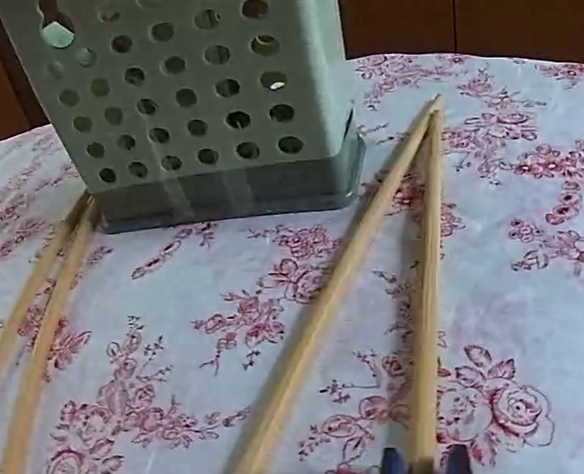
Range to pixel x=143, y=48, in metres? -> Approximately 0.18 m.
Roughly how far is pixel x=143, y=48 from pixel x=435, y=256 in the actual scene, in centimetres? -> About 14 cm, straight-line.
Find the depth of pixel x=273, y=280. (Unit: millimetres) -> Estimated at 189 mm.
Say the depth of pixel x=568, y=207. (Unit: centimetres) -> About 18 cm.
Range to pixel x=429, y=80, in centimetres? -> 30 cm, roughly.
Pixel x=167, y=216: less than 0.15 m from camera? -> No.
